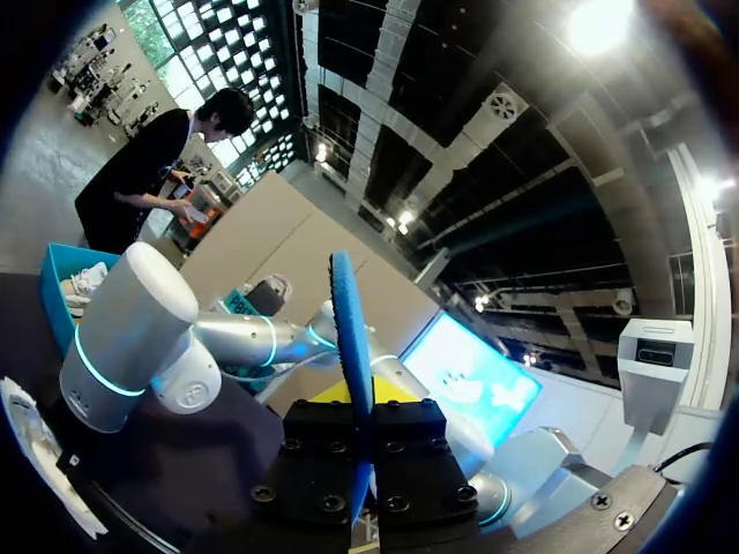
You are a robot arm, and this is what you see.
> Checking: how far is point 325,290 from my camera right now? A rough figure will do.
Maybe 85 in.
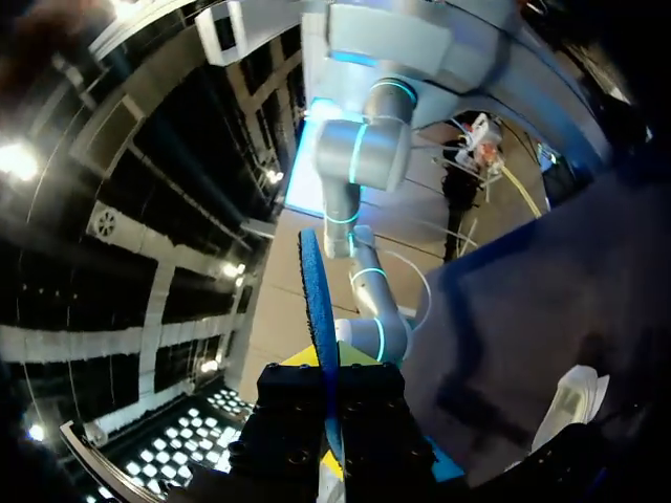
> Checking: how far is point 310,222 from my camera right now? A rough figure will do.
Maybe 85 in.
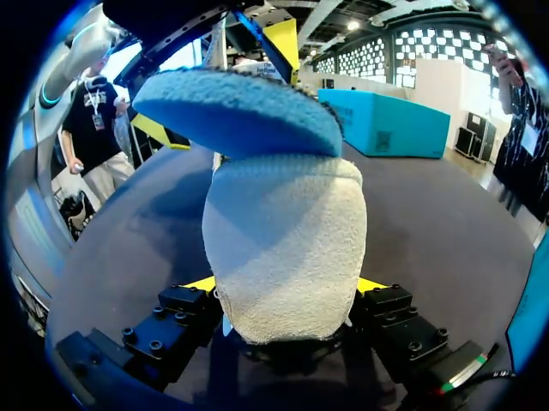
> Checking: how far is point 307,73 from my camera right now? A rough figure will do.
Maybe 206 in.
